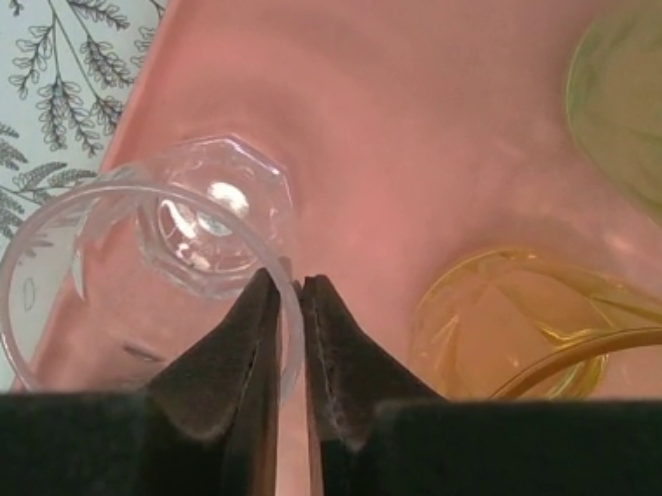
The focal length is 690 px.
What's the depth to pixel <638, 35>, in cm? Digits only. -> 14.8
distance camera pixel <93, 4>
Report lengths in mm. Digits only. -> 189
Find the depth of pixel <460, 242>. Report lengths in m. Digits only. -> 0.213
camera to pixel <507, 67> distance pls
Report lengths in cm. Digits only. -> 19.8
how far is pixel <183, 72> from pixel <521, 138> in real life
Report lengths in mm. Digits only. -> 101
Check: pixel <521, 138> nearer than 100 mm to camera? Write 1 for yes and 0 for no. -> 0
